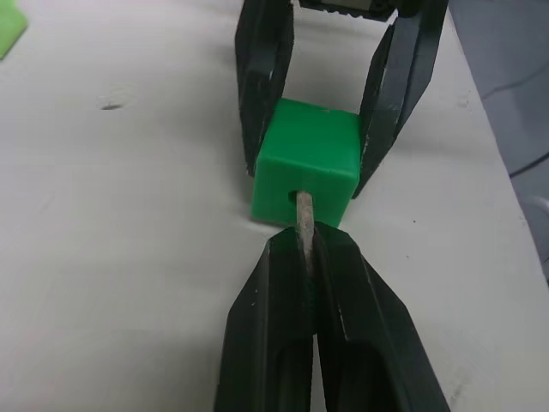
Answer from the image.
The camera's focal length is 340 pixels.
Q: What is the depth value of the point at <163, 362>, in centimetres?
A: 9.4 cm
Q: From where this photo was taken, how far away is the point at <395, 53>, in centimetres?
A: 9.6 cm
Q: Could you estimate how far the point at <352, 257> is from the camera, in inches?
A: 2.9 in
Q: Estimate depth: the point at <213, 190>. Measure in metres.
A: 0.127 m
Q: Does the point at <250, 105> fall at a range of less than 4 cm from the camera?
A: nope
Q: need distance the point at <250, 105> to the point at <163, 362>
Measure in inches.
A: 3.1 in
